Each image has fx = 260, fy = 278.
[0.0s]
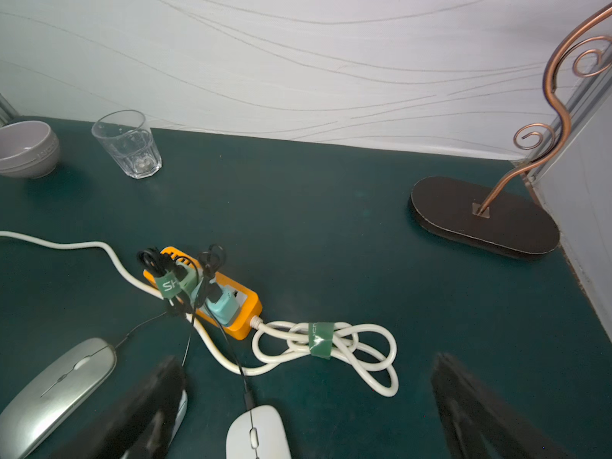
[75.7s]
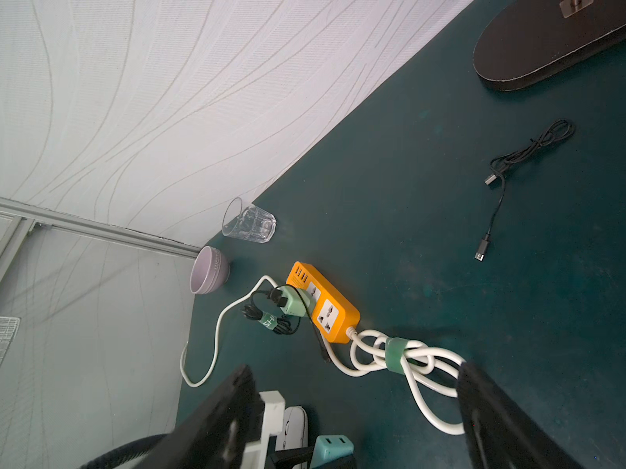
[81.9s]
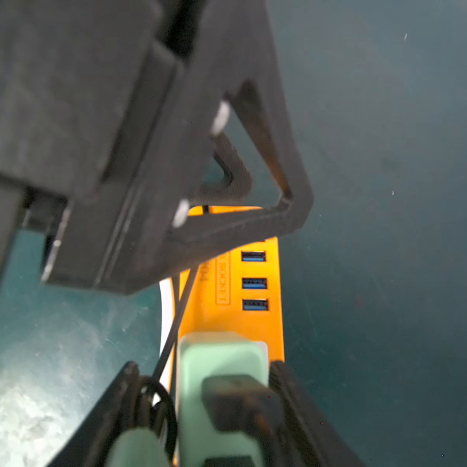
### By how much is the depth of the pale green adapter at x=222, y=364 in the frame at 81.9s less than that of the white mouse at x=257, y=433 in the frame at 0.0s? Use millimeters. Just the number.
179

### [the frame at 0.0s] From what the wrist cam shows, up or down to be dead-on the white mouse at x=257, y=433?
down

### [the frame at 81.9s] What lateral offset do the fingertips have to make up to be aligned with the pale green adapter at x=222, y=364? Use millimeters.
right: 6

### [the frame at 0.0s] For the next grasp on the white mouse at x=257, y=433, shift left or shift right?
left

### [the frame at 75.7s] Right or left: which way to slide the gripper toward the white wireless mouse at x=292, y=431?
left

